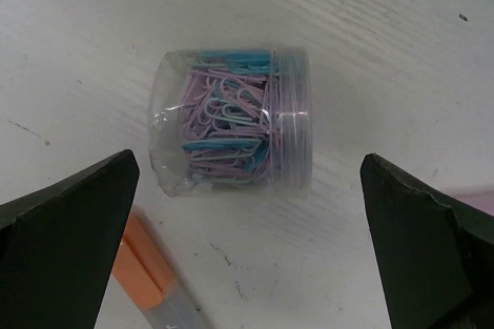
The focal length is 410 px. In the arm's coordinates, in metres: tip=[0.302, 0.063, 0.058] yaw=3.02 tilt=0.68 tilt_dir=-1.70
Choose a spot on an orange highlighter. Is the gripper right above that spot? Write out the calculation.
Orange highlighter: at (142, 270)
Spot straight below the gripper: (247, 162)
Gap right in the image ≈ -0.052 m
Gap up in the image ≈ -0.065 m
Image right, in the arm's axes = (cos(yaw), sin(yaw)) = (cos(3.02), sin(3.02)) = (-0.993, 0.121)
Image up, in the arm's axes = (-sin(yaw), cos(yaw)) = (-0.121, -0.993)
Move = gap right × image right + gap up × image up = -0.052 × (-0.993, 0.121) + (-0.065) × (-0.121, -0.993) = (0.060, 0.058) m
Goal = tip + move = (0.302, 0.063) + (0.060, 0.058) = (0.362, 0.121) m
Length of the move = √(0.060² + 0.058²) = 0.083 m
Lined up (within 0.02 m)? 0.083 ≥ 0.02, so no
